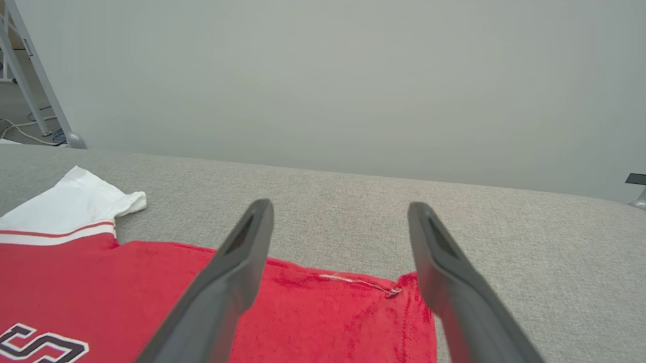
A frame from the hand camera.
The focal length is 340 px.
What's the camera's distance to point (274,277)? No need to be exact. 27 centimetres
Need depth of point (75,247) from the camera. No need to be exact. 30 centimetres
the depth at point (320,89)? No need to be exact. 59 centimetres
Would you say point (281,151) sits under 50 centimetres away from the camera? no
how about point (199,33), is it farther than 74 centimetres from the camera no
